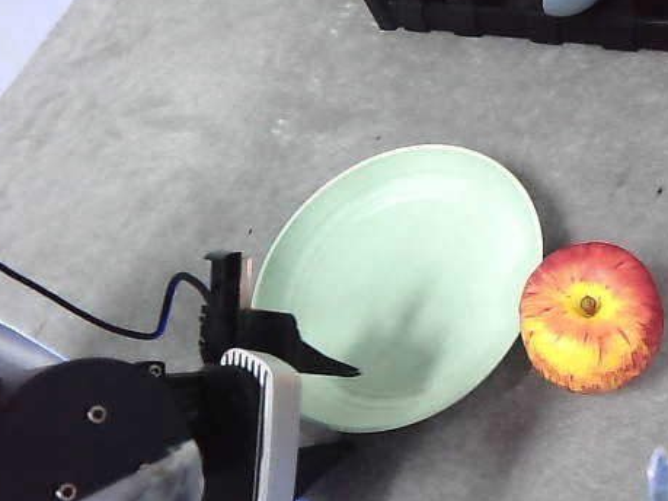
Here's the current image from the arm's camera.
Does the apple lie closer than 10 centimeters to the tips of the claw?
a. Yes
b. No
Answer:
b
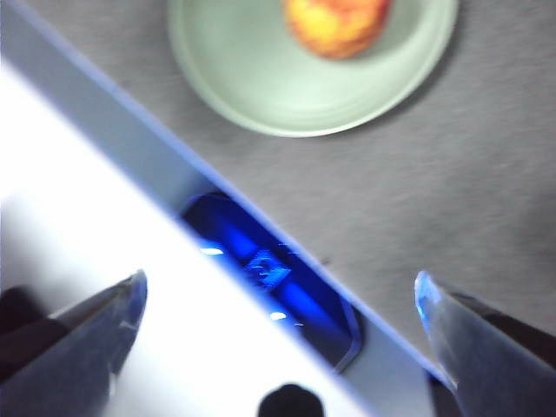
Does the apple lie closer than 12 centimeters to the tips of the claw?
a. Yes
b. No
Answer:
b
